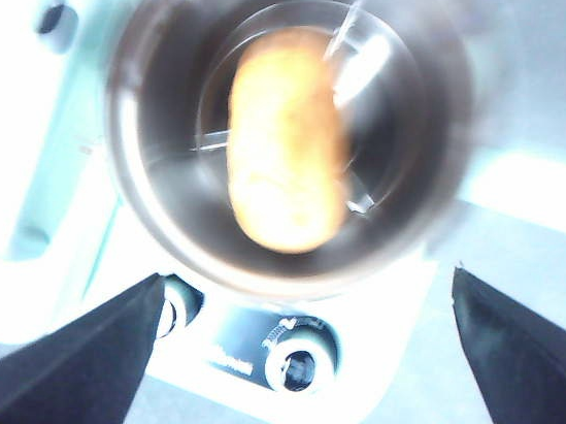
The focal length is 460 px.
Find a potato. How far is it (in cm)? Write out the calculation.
Pixel: (285, 152)
Opposite edges: (226, 142), (344, 139)
Apparent size = sqrt((344 - 226)**2 + (142 - 139)**2) = 118 px
True size ~ 5.1 cm
Distance = focal length * true size / apparent size = 460 * 5.1 / 118 = 19.9 cm
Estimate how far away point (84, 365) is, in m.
0.086
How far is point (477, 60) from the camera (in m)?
0.182
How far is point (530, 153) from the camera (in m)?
0.282
